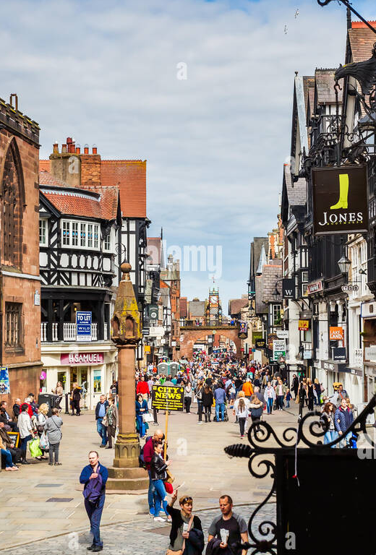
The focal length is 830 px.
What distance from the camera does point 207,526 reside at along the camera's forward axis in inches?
634

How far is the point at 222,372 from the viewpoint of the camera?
6663 cm

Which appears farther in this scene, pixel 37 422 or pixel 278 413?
pixel 278 413

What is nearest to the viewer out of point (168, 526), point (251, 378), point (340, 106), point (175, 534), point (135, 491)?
point (175, 534)

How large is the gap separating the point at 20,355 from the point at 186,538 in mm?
27106

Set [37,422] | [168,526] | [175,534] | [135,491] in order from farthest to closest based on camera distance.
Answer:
[37,422]
[135,491]
[168,526]
[175,534]

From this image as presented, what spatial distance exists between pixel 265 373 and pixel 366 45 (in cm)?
3302

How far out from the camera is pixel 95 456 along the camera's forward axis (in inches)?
573

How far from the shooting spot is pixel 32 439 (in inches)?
1041

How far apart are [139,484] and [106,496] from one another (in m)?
1.02

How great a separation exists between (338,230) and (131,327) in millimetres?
7542

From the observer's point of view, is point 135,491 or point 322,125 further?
point 322,125

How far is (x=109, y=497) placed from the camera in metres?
20.4

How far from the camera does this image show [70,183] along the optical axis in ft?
195

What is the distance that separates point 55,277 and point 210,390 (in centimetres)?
1645

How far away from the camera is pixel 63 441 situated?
31.4 meters

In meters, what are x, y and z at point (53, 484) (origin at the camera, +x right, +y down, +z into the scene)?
(-3.56, 5.47, 21.78)

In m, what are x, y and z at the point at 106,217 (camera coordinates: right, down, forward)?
(-5.43, -3.97, 55.40)

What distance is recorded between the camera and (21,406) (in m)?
28.4

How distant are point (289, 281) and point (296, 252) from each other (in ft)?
10.9

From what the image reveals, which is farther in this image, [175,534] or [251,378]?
[251,378]

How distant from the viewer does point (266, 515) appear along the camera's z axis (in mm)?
17369

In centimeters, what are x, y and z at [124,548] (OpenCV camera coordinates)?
(-116, 494, 1499)
